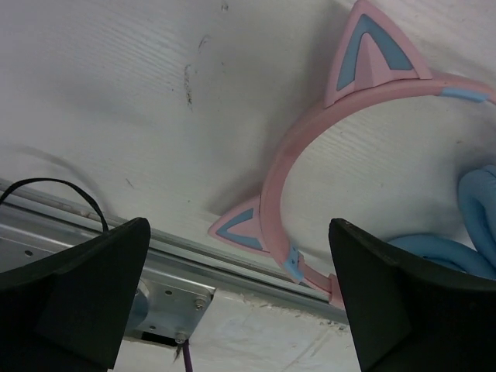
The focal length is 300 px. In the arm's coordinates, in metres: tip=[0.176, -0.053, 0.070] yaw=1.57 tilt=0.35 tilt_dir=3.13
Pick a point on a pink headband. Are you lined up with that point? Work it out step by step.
Pink headband: pixel (377, 67)
Spot straight below the gripper: (241, 160)
Offset right in the picture ≈ 0.071 m
Offset up in the picture ≈ 0.066 m
Picture right, in the arm's axes = (cos(yaw), sin(yaw)) = (cos(1.57), sin(1.57)) = (0.001, 1.000)
Picture up, in the arm's axes = (-sin(yaw), cos(yaw)) = (-1.000, 0.001)
Move = offset right × picture right + offset up × picture up = 0.071 × (0.001, 1.000) + 0.066 × (-1.000, 0.001) = (-0.066, 0.071) m
Target = tip + move = (0.176, -0.053) + (-0.066, 0.071) = (0.110, 0.018) m
Distance to move = √((-0.066)² + 0.071²) = 0.097 m
Lined up (within 0.02 m)? 0.097 ≥ 0.02, so no
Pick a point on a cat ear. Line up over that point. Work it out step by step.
Cat ear: pixel (236, 229)
Spot straight below the gripper: (241, 160)
Offset right in the picture ≈ -0.004 m
Offset up in the picture ≈ -0.045 m
Picture right, in the arm's axes = (cos(yaw), sin(yaw)) = (cos(1.57), sin(1.57)) = (0.001, 1.000)
Picture up, in the arm's axes = (-sin(yaw), cos(yaw)) = (-1.000, 0.001)
Move = offset right × picture right + offset up × picture up = -0.004 × (0.001, 1.000) + (-0.045) × (-1.000, 0.001) = (0.045, -0.004) m
Target = tip + move = (0.176, -0.053) + (0.045, -0.004) = (0.221, -0.057) m
Distance to move = √(0.045² + (-0.004)²) = 0.045 m
Lined up to begin with (within 0.02 m)? 0.045 ≥ 0.02, so no
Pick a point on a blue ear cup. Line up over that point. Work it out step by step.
Blue ear cup: pixel (477, 184)
Spot straight below the gripper: (241, 160)
Offset right in the picture ≈ 0.155 m
Offset up in the picture ≈ -0.008 m
Picture right, in the arm's axes = (cos(yaw), sin(yaw)) = (cos(1.57), sin(1.57)) = (0.001, 1.000)
Picture up, in the arm's axes = (-sin(yaw), cos(yaw)) = (-1.000, 0.001)
Move = offset right × picture right + offset up × picture up = 0.155 × (0.001, 1.000) + (-0.008) × (-1.000, 0.001) = (0.008, 0.155) m
Target = tip + move = (0.176, -0.053) + (0.008, 0.155) = (0.184, 0.102) m
Distance to move = √(0.008² + 0.155²) = 0.155 m
Lined up to begin with (within 0.02 m)? 0.155 ≥ 0.02, so no
